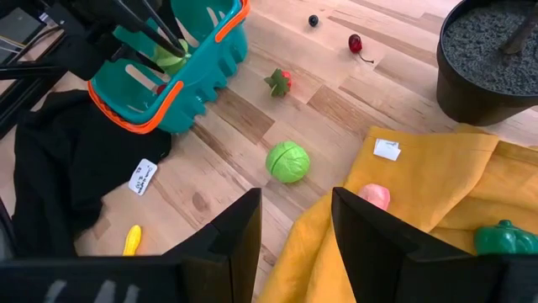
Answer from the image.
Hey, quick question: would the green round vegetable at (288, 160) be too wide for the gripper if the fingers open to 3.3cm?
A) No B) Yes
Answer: B
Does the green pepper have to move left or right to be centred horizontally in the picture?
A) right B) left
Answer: B
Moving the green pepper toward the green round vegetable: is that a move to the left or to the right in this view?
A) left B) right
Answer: A
